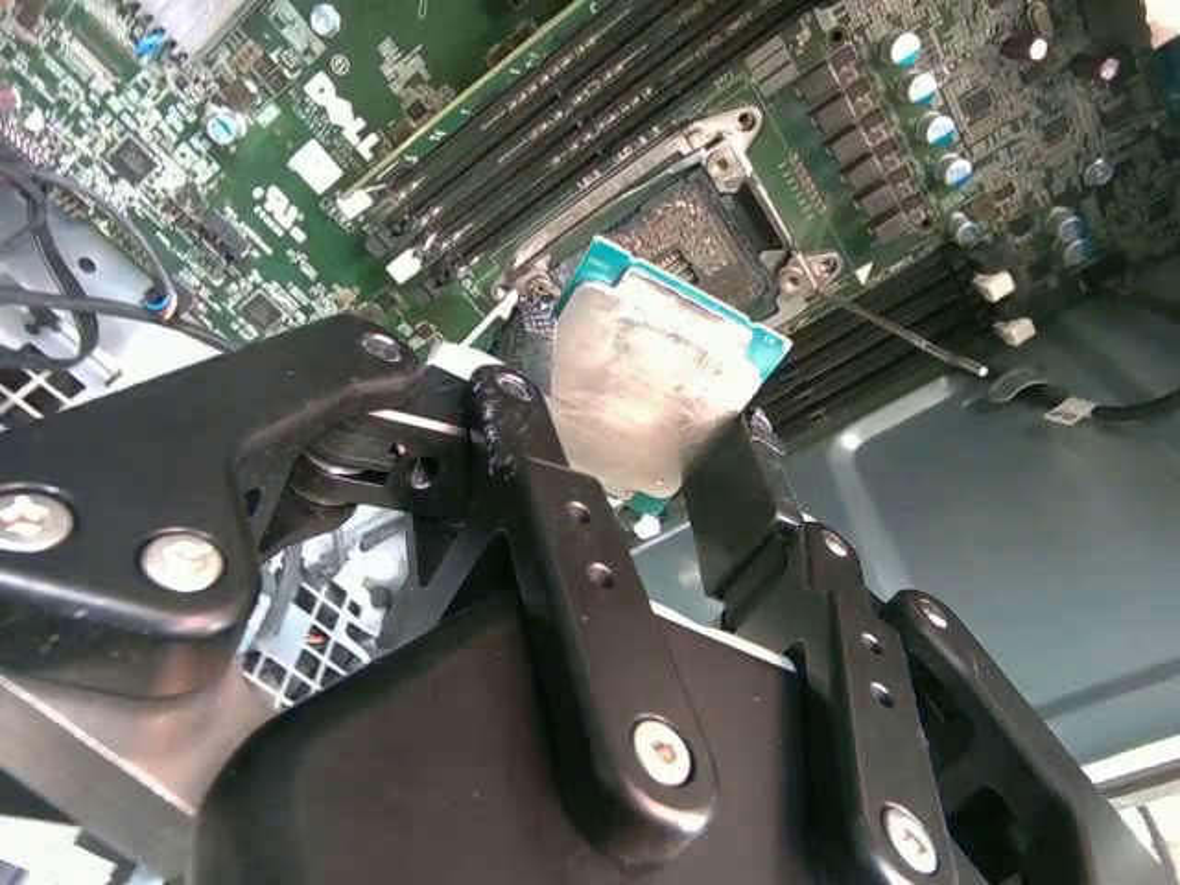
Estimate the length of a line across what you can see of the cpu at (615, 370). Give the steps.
Actual size ≈ 3.9 cm
Edge pixels: (554, 335), (717, 428)
Size in pixels = √((717 - 554)² + (428 - 335)²) = 188 px
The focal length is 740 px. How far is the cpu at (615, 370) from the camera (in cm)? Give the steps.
Depth = focal length · actual size / size in pixels = 740 · 3.9 / 188 = 15.4 cm
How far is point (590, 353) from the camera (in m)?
0.141
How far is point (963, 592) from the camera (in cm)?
20.9
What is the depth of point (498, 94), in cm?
20.8
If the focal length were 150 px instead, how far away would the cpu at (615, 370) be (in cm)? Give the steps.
Depth = focal length · actual size / size in pixels = 150 · 3.9 / 188 = 3.1 cm
